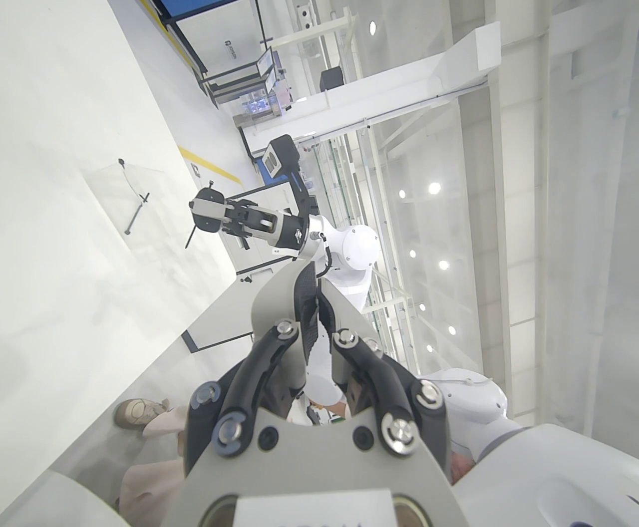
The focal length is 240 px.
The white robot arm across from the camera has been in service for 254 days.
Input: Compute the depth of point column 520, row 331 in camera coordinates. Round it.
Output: 3.2 meters.
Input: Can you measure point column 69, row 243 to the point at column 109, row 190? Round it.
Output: 0.1 meters.
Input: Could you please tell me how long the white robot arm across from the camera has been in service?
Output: 254 days.
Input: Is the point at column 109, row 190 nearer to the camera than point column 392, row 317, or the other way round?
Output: The point at column 109, row 190.
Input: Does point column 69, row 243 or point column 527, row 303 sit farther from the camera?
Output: Point column 527, row 303.
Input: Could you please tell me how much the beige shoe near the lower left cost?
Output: Sorry, the photo can't show its price.
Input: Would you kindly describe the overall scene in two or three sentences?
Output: The view looks past a grey and black gripper in a bright, mostly white indoor space, tilted so that the ceiling lights appear on the right. A white table with a small thin dark item on it fills the left side, and another robot arm with a dark gripper reaches over it. Part of a person wearing a beige shoe can be seen near the lower left.
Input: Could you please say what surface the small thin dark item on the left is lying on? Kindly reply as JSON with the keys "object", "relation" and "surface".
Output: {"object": "small thin dark item", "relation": "on", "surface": "white tabletop"}
